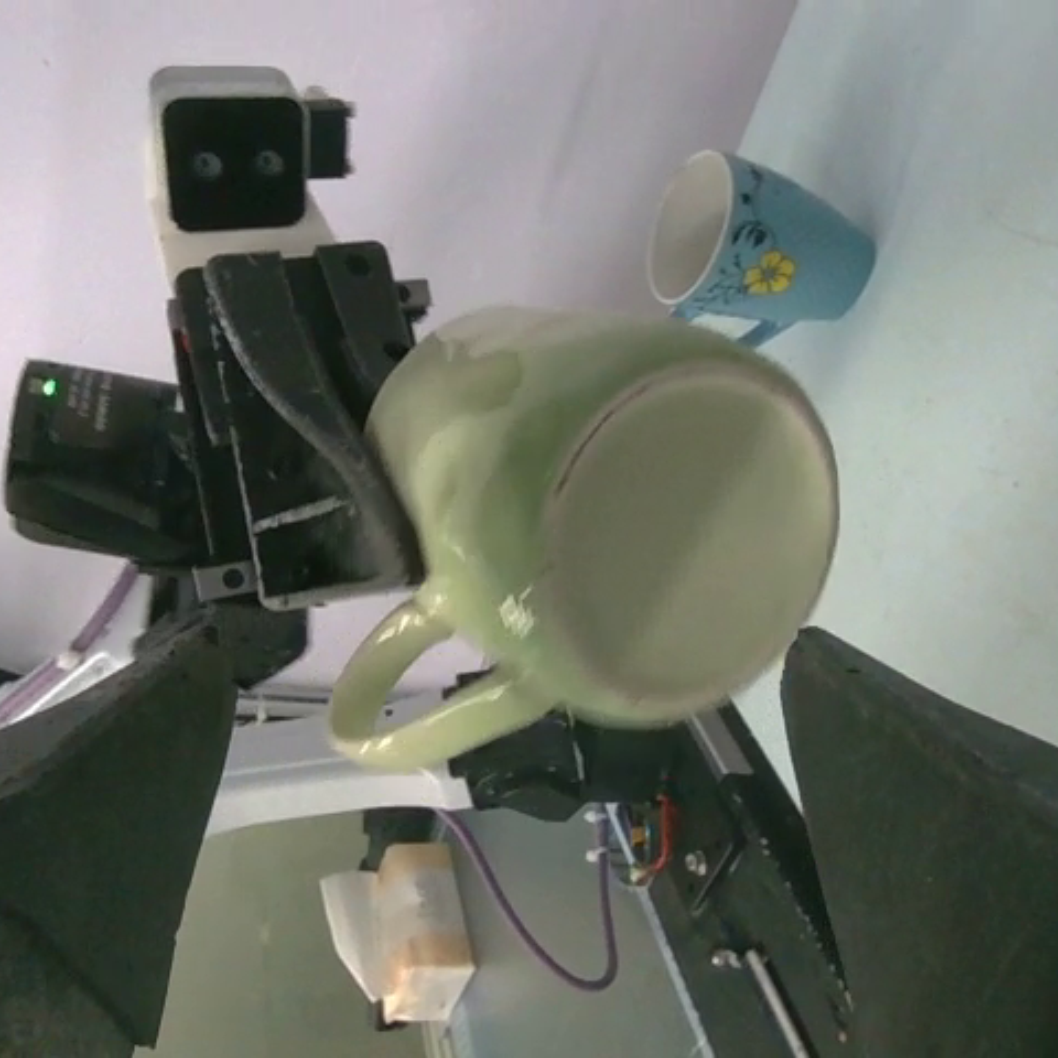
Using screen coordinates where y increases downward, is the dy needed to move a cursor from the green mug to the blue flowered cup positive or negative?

Negative

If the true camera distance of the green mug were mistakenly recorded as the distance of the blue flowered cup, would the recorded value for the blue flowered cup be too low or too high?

Too low

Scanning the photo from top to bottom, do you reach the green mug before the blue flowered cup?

No

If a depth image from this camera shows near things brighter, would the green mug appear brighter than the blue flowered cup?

Yes

